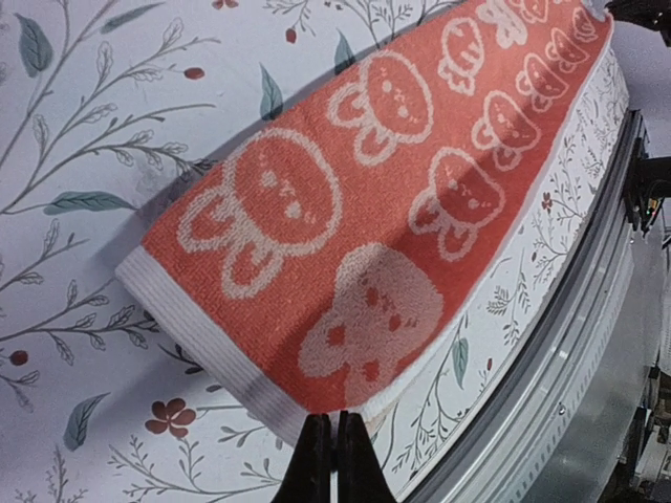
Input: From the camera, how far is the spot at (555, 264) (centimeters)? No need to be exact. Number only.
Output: 26
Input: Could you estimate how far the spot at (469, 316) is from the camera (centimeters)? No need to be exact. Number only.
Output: 20
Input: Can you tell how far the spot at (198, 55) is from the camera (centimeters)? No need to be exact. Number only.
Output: 12
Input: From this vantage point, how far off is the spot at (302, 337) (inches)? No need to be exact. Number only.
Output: 5
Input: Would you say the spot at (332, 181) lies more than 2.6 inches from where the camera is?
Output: Yes.
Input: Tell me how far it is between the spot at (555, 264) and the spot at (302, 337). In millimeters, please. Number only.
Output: 230
